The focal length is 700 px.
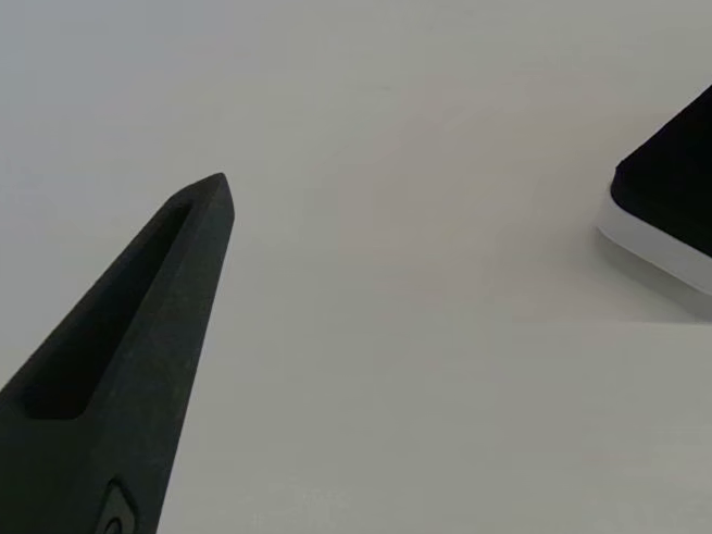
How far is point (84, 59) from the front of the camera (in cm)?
36.5

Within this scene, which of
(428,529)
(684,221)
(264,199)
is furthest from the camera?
(264,199)

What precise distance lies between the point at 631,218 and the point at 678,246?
1.9 cm

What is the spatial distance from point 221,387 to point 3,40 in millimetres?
267

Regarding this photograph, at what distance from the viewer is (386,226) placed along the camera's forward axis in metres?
0.263

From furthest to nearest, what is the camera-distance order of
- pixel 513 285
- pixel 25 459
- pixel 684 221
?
pixel 513 285
pixel 684 221
pixel 25 459

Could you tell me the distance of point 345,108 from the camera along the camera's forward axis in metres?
0.320

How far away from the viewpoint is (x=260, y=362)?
22.4 centimetres

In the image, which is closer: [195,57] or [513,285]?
[513,285]

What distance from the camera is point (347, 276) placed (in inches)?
9.69

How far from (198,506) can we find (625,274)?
153 millimetres

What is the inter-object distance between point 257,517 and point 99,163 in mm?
175

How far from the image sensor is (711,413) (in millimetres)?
196

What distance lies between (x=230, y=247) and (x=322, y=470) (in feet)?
0.317

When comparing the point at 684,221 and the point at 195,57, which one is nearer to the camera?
the point at 684,221

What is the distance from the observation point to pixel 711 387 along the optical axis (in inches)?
7.93

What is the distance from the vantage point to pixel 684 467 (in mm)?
185

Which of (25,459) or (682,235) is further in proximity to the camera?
(682,235)

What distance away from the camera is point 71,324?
90 millimetres

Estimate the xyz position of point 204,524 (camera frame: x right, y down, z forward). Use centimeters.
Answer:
(-3.8, 6.6, 19.0)

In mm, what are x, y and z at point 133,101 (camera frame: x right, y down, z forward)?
(-101, -76, 334)

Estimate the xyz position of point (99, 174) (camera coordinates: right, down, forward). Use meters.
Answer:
(-0.102, -0.038, 0.297)

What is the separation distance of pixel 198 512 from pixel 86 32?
28.9 centimetres
